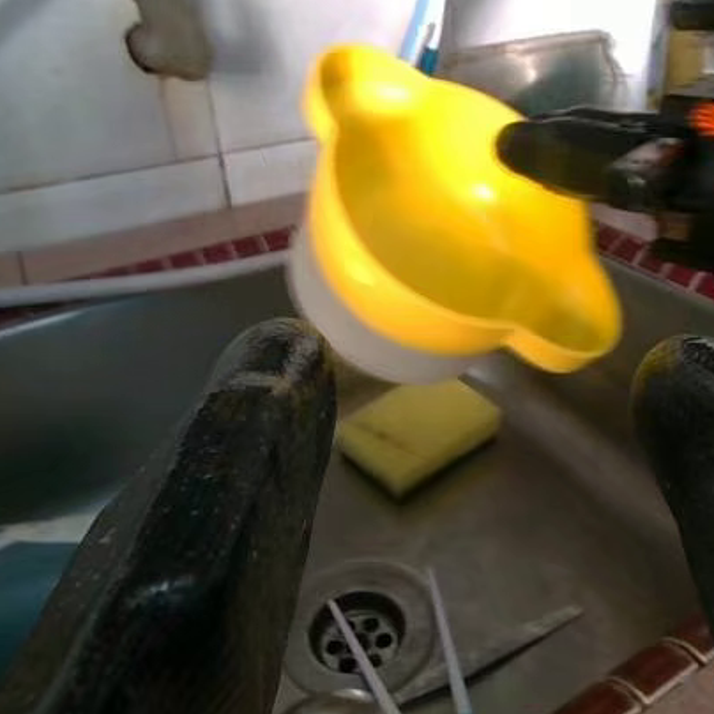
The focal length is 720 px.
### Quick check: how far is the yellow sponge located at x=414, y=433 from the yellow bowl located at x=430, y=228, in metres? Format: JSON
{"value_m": 0.228}

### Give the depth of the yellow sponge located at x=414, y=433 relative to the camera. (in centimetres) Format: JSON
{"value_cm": 47.6}

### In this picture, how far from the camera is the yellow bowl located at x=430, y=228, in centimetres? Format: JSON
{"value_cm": 28.0}

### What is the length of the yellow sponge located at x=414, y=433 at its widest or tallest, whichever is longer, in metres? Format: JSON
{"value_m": 0.098}

